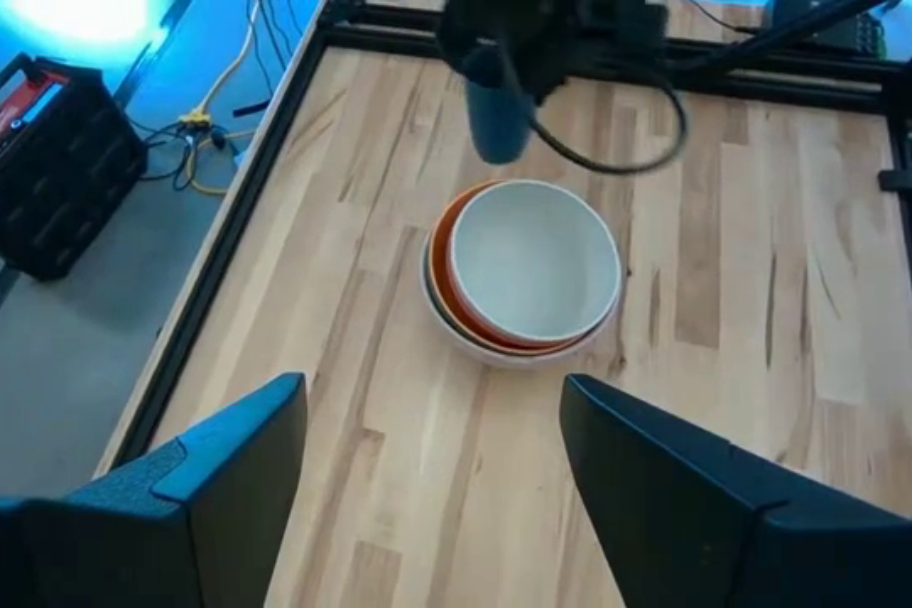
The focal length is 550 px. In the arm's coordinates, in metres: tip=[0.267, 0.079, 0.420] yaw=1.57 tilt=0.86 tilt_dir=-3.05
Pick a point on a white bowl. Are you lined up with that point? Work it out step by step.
White bowl: pixel (534, 252)
Spot straight below the gripper: (444, 563)
Error right in the picture ≈ 0.099 m
Error up in the picture ≈ 0.255 m
Picture right, in the arm's axes = (cos(yaw), sin(yaw)) = (cos(1.57), sin(1.57)) = (0.001, 1.000)
Picture up, in the arm's axes = (-sin(yaw), cos(yaw)) = (-1.000, 0.001)
Move = error right · picture right + error up · picture up = 0.099 · (0.001, 1.000) + 0.255 · (-1.000, 0.001) = (-0.255, 0.099) m
New position = tip + move = (0.267, 0.079) + (-0.255, 0.099) = (0.012, 0.178) m
Length of the move = √((-0.255)² + 0.099²) = 0.274 m
Lined up (within 0.02 m)? 0.274 ≥ 0.02, so no
